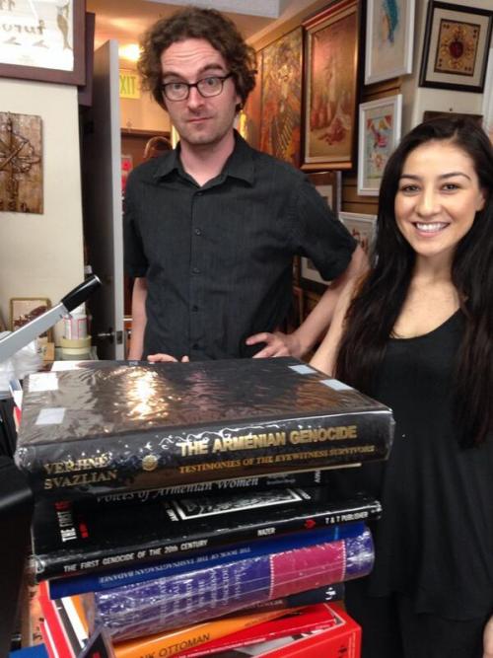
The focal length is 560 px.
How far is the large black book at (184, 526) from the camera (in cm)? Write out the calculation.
Edge pixels: (32, 532), (375, 517)
Real size ~ 30.1 cm
Size in pixels = sqrt((375 - 32)**2 + (532 - 517)**2) = 343 px
Depth = focal length * real size / size in pixels = 560 * 30.1 / 343 = 49.1 cm
